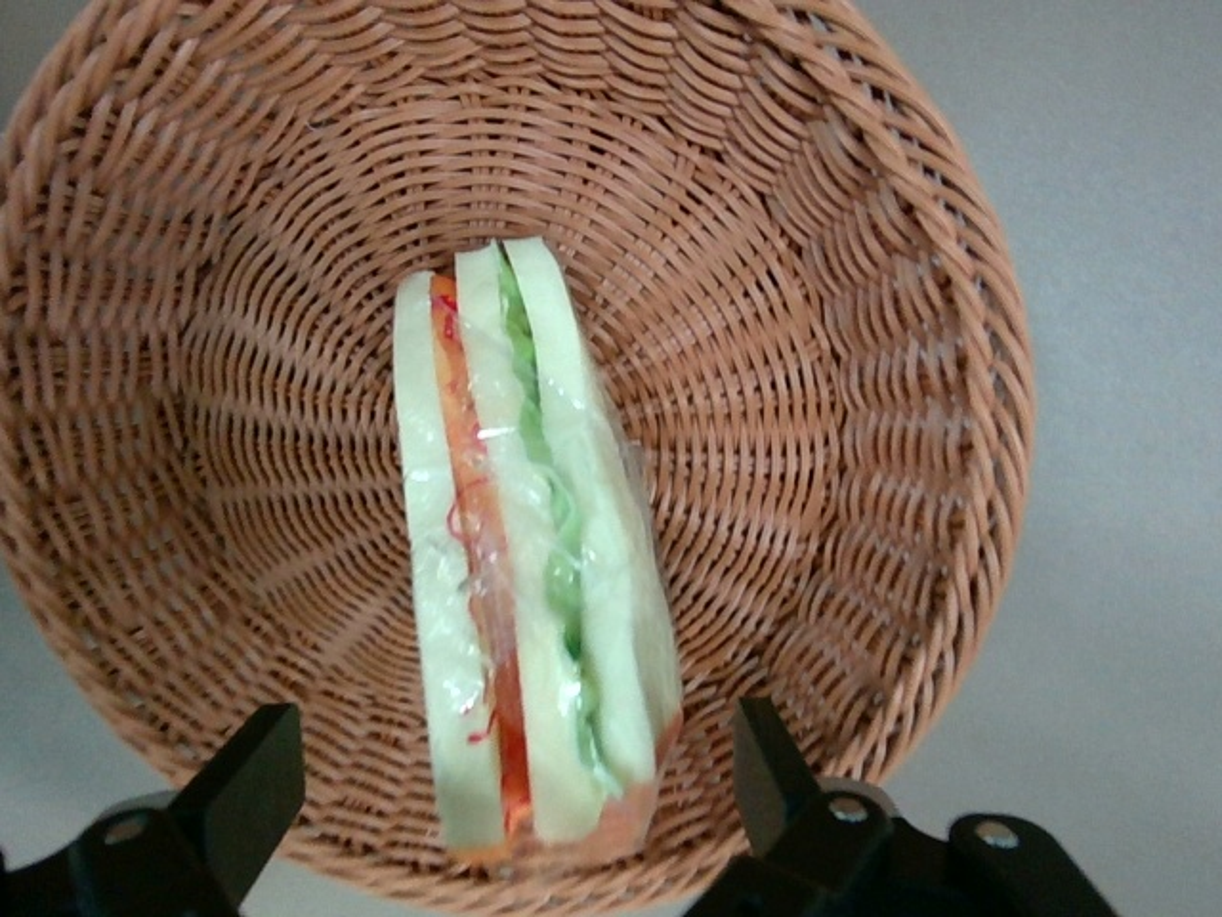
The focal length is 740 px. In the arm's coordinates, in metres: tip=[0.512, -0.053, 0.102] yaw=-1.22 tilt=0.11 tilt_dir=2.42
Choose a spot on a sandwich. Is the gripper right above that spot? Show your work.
Sandwich: at (531, 574)
Spot straight below the gripper: (561, 705)
Error right in the picture: about -0.004 m
Error up in the picture: about 0.031 m
Picture right, in the arm's axes = (cos(yaw), sin(yaw)) = (cos(-1.22), sin(-1.22)) = (0.344, -0.939)
Picture up, in the arm's axes = (-sin(yaw), cos(yaw)) = (0.939, 0.344)
Move = error right * picture right + error up * picture up = -0.004 * (0.344, -0.939) + 0.031 * (0.939, 0.344) = (0.028, 0.014) m
New position = tip + move = (0.512, -0.053) + (0.028, 0.014) = (0.540, -0.039) m
Distance to move = sqrt(0.028^2 + 0.014^2) = 0.031 m
Lined up (within 0.02 m)? 0.031 >= 0.02, so no
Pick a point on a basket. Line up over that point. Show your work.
Basket: at (839, 383)
Spot straight below the gripper: (561, 705)
Error right in the picture: about 0.074 m
Error up in the picture: about 0.061 m
Picture right, in the arm's axes = (cos(yaw), sin(yaw)) = (cos(-1.22), sin(-1.22)) = (0.344, -0.939)
Picture up, in the arm's axes = (-sin(yaw), cos(yaw)) = (0.939, 0.344)
Move = error right * picture right + error up * picture up = 0.074 * (0.344, -0.939) + 0.061 * (0.939, 0.344) = (0.083, -0.049) m
New position = tip + move = (0.512, -0.053) + (0.083, -0.049) = (0.595, -0.102) m
Distance to move = sqrt(0.083^2 + (-0.049)^2) = 0.096 m
Lined up already (within 0.02 m)? 0.096 >= 0.02, so no
